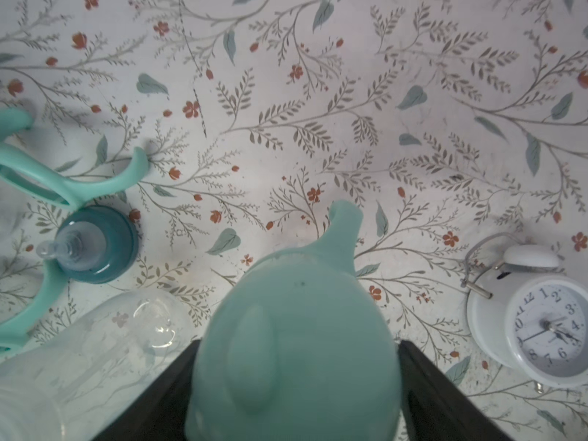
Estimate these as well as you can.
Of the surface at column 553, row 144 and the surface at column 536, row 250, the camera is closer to the surface at column 536, row 250.
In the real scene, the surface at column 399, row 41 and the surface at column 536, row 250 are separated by 219 mm, point to point.
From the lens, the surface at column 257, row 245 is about 241 mm away.
